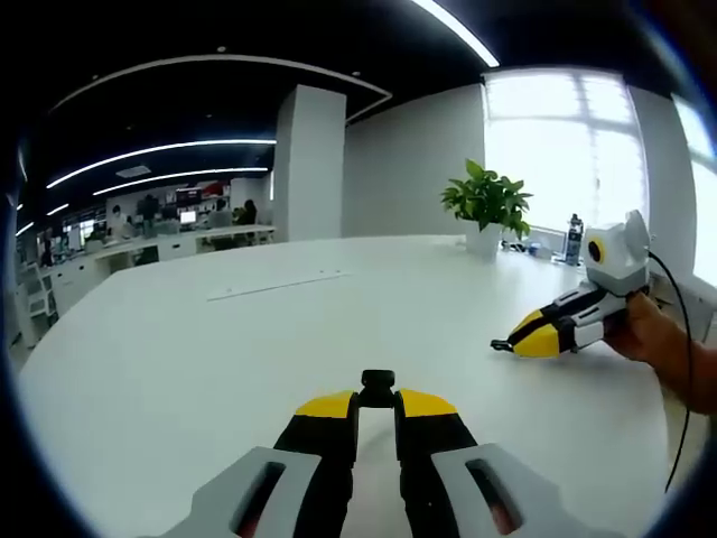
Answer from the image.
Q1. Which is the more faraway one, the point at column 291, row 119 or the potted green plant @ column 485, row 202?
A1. The point at column 291, row 119

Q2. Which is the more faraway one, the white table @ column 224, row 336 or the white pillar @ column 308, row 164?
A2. The white pillar

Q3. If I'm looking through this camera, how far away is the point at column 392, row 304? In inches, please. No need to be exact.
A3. ~13 inches

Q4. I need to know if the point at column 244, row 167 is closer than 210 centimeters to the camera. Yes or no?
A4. No

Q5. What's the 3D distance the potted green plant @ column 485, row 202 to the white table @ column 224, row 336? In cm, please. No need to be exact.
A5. ~85 centimeters

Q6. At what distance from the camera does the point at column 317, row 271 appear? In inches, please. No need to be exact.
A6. ~19 inches

